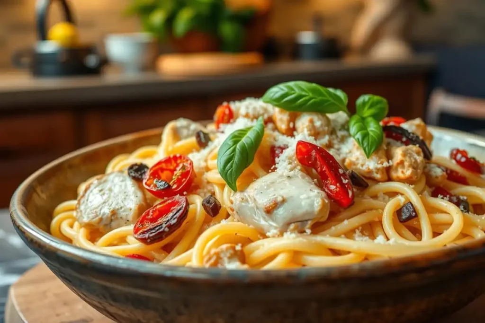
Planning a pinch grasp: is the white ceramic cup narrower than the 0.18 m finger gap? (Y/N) Y
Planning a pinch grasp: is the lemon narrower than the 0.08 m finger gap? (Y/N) Y
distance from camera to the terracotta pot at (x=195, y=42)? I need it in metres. approximately 1.88 m
